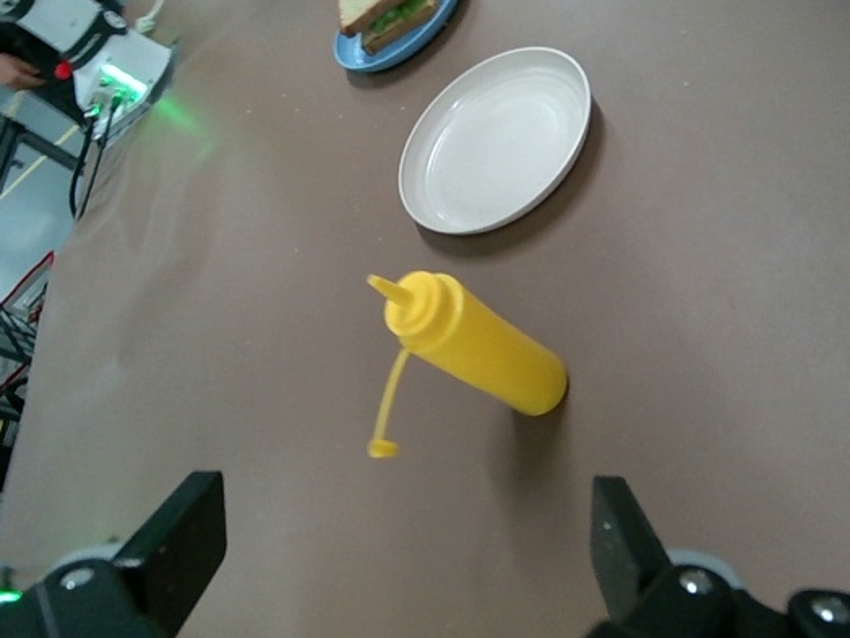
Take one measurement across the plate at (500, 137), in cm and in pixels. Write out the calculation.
True size ~ 19.5 cm
Edges: (414, 216), (580, 66)
Size in pixels = sqrt((580 - 414)**2 + (216 - 66)**2) = 224 px
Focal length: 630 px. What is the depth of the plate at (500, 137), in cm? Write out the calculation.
Distance from the camera = focal length * true size / size in pixels = 630 * 19.5 / 224 = 54.8 cm
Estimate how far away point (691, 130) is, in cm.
47.1
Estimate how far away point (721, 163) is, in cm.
44.5
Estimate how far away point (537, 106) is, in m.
0.57
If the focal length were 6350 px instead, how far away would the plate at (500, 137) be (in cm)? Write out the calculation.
Distance from the camera = focal length * true size / size in pixels = 6350 * 19.5 / 224 = 552.8 cm
